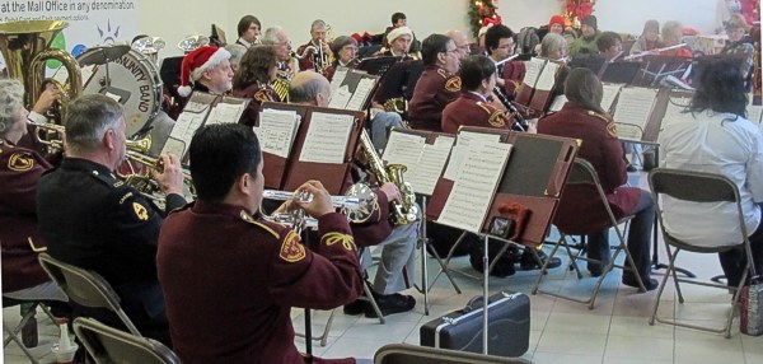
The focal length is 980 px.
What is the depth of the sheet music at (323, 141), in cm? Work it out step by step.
Endpoints: (333, 113), (320, 163)
Actual size ≈ 21.1 cm
Apparent size = √((333 − 320)² + (163 − 113)²) = 52 px
Distance from the camera = focal length × actual size / apparent size = 980 × 21.1 / 52 = 397.7 cm
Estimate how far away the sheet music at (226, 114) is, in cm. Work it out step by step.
Endpoints: (206, 124), (245, 101)
Actual size ≈ 22.0 cm
Apparent size = √((245 − 206)² + (124 − 101)²) = 45 px
Distance from the camera = focal length × actual size / apparent size = 980 × 22.0 / 45 = 479.1 cm
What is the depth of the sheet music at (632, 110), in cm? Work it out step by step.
Endpoints: (640, 87), (624, 139)
Actual size ≈ 30.7 cm
Apparent size = √((640 − 624)² + (139 − 87)²) = 54 px
Distance from the camera = focal length × actual size / apparent size = 980 × 30.7 / 54 = 557.1 cm
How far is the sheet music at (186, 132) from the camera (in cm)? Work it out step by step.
Endpoints: (206, 111), (185, 148)
Actual size ≈ 20.7 cm
Apparent size = √((206 − 185)² + (148 − 111)²) = 43 px
Distance from the camera = focal length × actual size / apparent size = 980 × 20.7 / 43 = 471.8 cm
